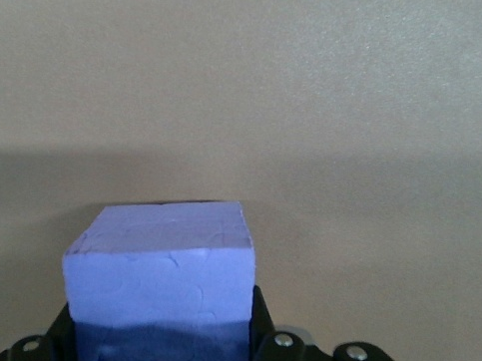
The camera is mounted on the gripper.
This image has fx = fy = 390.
[request] In the wrist-mounted camera's picture, how far above or below the tool's aim does the purple block seen at (159, 275) appear? Use a full sentence.
[reply] Looking through the wrist camera, the vertical separation between the gripper's forward line and the purple block seen at (159, 275) is 2.3 cm up.
